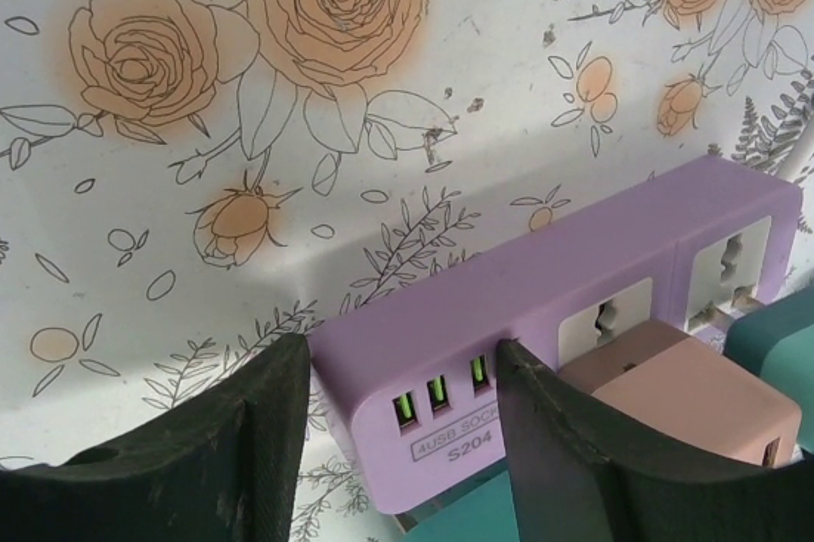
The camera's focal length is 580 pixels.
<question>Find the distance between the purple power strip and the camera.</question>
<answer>143 millimeters</answer>
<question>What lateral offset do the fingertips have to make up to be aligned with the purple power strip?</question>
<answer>Left 6 millimeters</answer>
